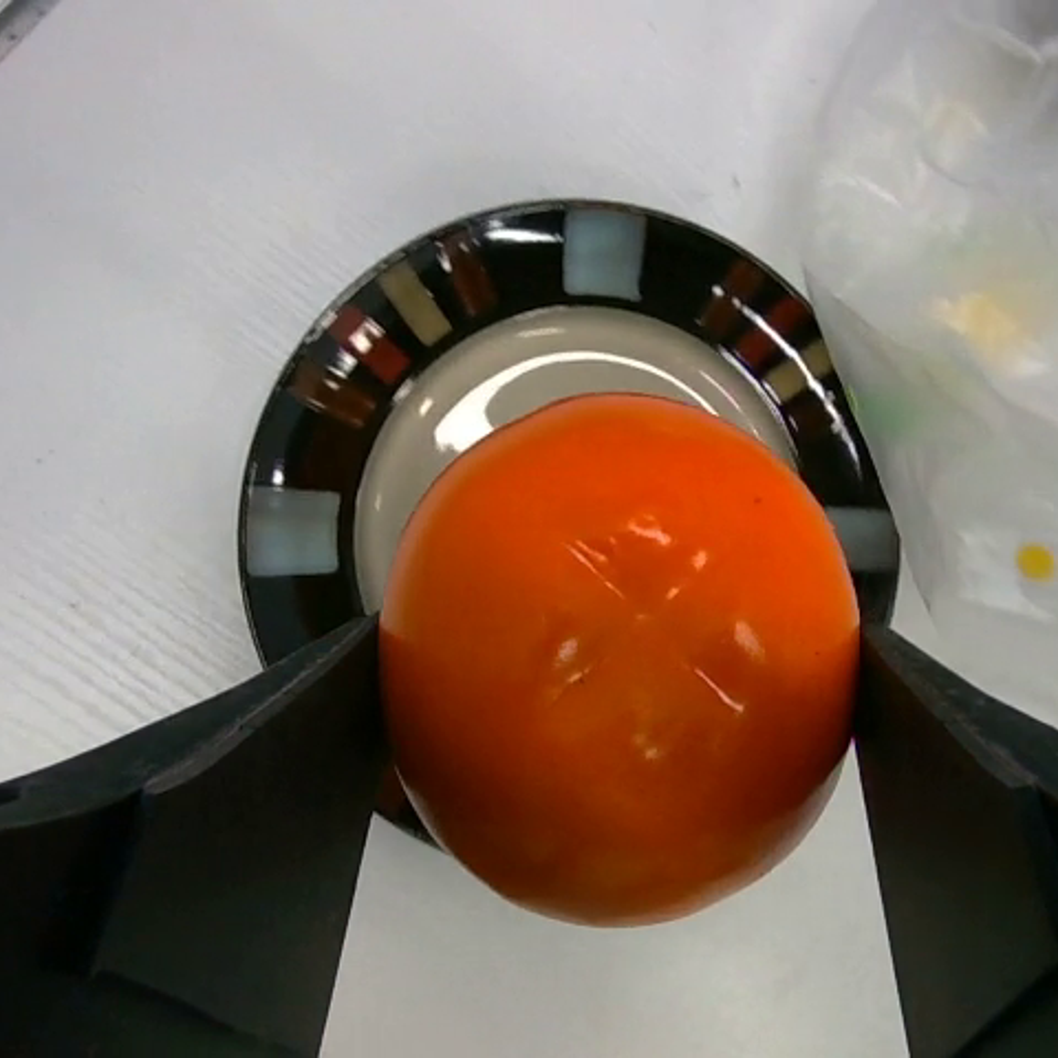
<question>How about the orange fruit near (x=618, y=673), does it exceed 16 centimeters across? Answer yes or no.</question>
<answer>no</answer>
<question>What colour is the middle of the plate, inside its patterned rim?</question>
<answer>Beige or off-white</answer>
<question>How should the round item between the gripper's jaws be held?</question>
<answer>Gently, without squeezing hard</answer>
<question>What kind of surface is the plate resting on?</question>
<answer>It is resting on a flat, white surface.</answer>
